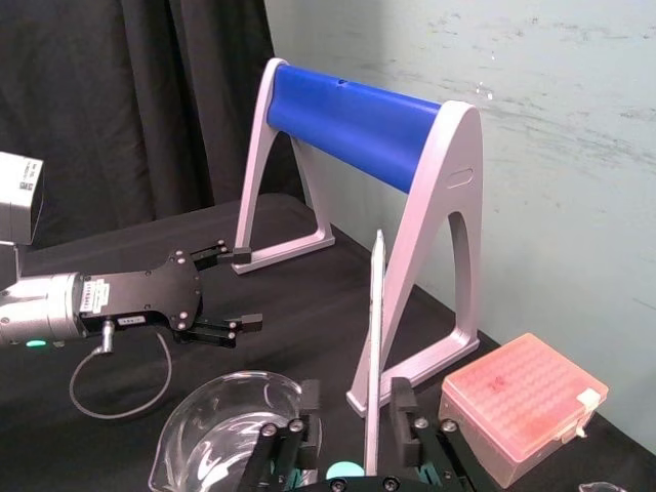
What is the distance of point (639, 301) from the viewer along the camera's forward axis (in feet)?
1.851

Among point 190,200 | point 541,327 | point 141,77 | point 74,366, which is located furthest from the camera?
point 190,200

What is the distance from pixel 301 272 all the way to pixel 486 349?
10.42 inches

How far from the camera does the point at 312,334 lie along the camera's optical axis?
1.551 ft

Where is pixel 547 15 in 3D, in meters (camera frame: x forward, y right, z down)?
(0.549, 0.296, -0.325)

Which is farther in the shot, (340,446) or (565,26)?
(565,26)

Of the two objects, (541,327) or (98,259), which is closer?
(98,259)

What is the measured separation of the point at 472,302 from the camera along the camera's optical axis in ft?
1.323

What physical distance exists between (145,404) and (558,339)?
651 millimetres

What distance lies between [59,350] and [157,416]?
16.8 cm

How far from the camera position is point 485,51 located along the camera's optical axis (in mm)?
643

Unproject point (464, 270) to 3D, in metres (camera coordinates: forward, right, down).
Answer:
(0.375, 0.123, 0.016)

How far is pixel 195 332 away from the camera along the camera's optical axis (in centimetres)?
34.1

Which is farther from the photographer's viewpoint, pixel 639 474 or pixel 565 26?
pixel 565 26

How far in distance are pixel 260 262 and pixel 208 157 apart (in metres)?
0.389

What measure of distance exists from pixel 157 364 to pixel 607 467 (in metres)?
0.433

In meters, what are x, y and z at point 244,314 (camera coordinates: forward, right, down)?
(0.505, -0.110, 0.077)

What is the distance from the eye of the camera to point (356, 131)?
36.0 cm

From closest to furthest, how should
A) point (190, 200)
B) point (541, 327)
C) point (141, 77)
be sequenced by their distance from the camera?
point (541, 327) → point (141, 77) → point (190, 200)

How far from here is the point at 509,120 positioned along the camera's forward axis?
0.645m

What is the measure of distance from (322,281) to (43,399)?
335mm

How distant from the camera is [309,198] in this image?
1.245 metres

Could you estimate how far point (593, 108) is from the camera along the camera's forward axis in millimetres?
536
